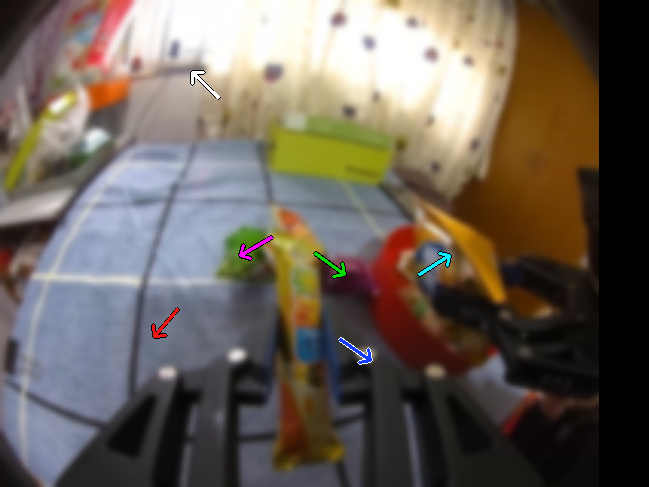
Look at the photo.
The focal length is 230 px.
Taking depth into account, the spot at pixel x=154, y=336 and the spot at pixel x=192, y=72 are 774 mm apart.
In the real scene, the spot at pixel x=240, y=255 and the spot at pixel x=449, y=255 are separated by 185 mm, point to point.
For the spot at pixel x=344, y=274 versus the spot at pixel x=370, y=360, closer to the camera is the spot at pixel x=370, y=360.
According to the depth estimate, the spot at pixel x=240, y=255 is 226 mm from the camera.
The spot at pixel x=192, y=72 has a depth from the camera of 520 mm.
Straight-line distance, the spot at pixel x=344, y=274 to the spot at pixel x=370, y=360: 173 mm.
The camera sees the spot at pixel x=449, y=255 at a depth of 119 mm.
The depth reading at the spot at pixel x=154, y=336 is 172 mm.
